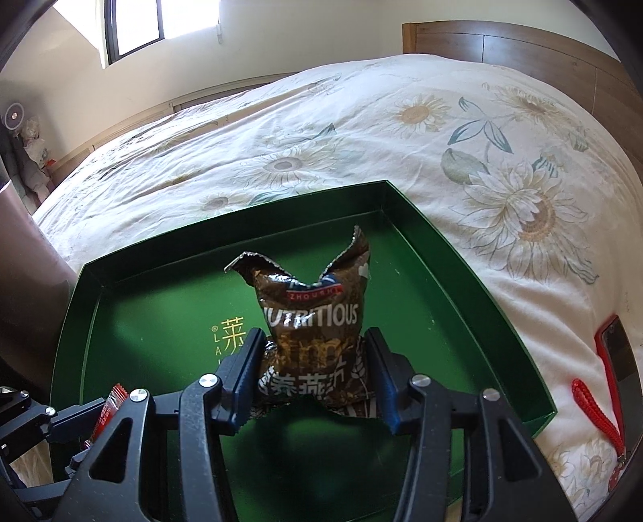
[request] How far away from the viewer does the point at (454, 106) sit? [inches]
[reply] 9.3
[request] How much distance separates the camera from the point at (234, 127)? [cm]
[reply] 46.8
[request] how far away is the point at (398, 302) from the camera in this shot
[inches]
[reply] 6.3
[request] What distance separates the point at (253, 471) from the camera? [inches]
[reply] 3.6
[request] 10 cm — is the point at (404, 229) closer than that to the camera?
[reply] no
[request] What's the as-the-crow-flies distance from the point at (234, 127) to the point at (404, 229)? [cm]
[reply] 46.9
